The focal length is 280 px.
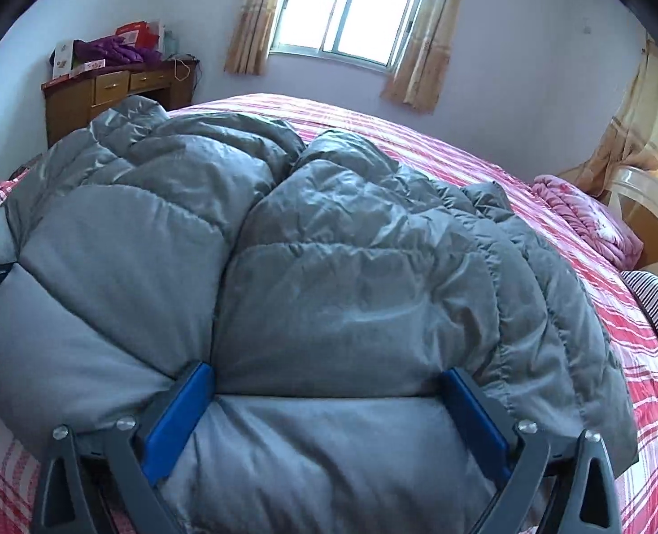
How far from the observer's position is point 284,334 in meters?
0.095

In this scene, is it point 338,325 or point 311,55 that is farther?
point 311,55

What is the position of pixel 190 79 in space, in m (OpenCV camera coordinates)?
(-1.103, -1.553, 1.622)

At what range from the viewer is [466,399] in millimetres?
79

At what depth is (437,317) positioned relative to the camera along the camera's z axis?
10.9 centimetres

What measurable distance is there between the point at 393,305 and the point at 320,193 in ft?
0.205

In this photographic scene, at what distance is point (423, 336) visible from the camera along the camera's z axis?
10.3cm

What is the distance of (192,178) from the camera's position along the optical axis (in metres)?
0.118

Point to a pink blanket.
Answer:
(590,221)

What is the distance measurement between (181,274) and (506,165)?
100.21 inches

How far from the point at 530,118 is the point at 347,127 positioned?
6.887ft

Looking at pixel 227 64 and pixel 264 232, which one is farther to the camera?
pixel 227 64

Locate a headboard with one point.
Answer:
(657, 234)

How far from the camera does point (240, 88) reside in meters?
1.794

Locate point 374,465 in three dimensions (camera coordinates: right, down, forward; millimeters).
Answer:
(15, 65, 72)

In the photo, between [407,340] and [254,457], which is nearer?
[254,457]

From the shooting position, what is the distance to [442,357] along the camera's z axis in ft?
0.335

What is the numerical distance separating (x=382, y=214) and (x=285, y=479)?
0.116 m

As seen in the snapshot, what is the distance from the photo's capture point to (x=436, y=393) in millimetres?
99
